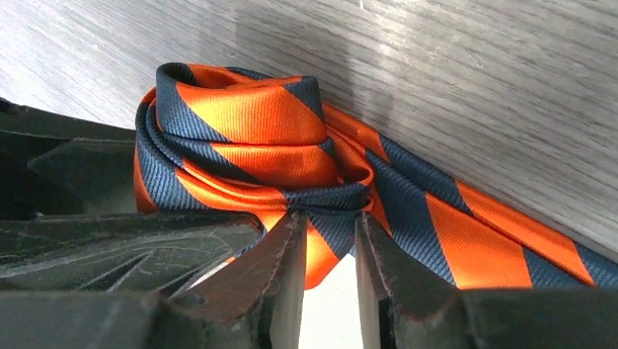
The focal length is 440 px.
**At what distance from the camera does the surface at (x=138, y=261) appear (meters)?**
0.145 m

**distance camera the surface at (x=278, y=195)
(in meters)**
0.132 m

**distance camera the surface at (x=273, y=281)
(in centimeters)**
8.7 cm

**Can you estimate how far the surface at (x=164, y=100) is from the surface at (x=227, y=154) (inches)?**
1.0 in

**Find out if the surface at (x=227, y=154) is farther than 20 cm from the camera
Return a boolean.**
false

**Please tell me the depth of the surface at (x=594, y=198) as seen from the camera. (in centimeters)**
10.4 cm

